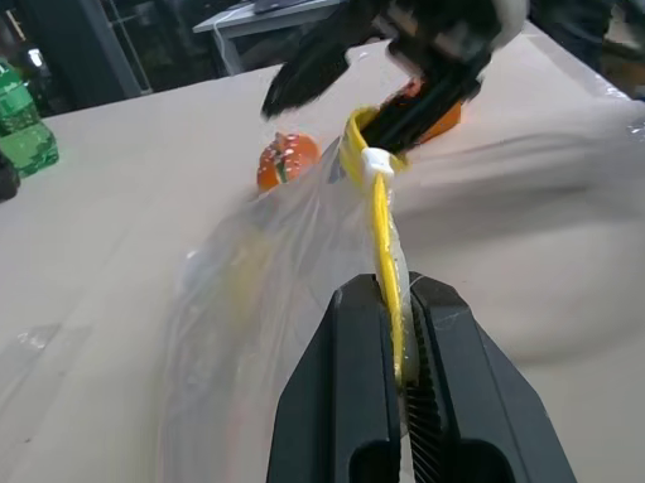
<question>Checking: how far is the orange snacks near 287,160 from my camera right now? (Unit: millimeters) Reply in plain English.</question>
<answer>Along the camera's viewing axis, the orange snacks near 287,160 is 324 mm out.</answer>
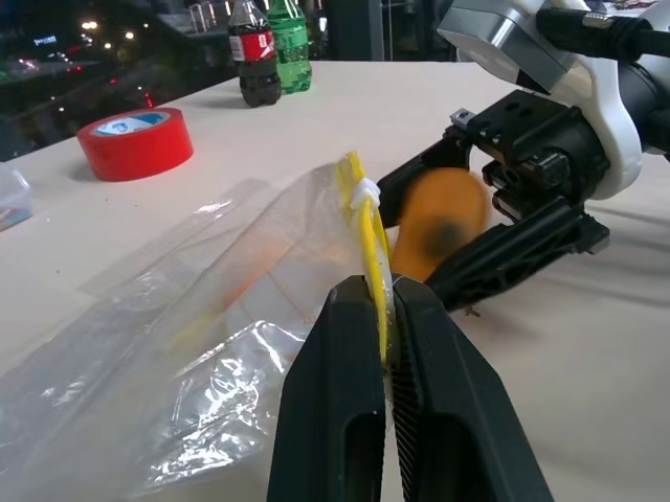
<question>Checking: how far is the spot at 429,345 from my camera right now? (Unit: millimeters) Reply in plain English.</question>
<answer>Along the camera's viewing axis, the spot at 429,345 is 68 mm out.</answer>
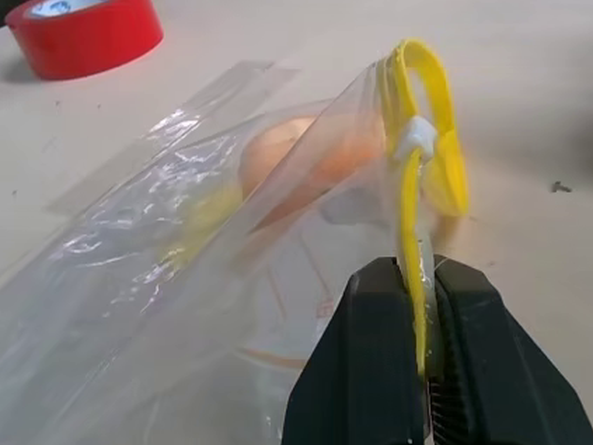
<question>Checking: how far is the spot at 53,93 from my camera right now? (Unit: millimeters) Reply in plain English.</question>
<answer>Along the camera's viewing axis, the spot at 53,93 is 422 mm out.</answer>
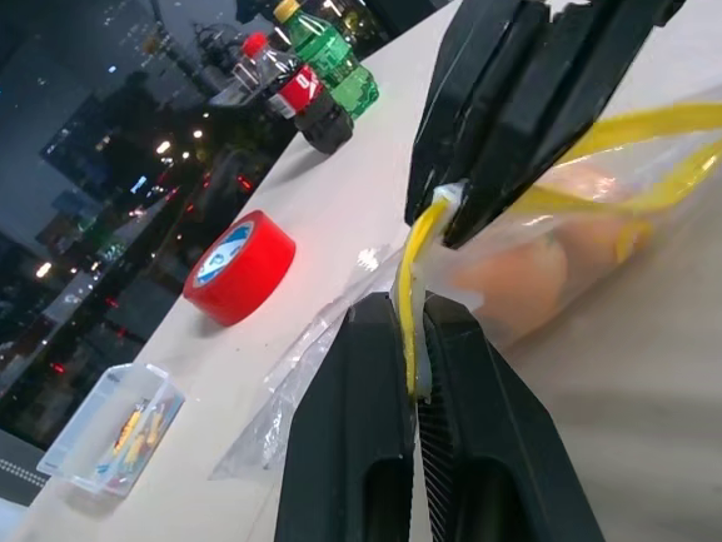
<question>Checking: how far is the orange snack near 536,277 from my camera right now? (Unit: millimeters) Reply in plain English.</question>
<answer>Along the camera's viewing axis, the orange snack near 536,277 is 163 mm out.</answer>
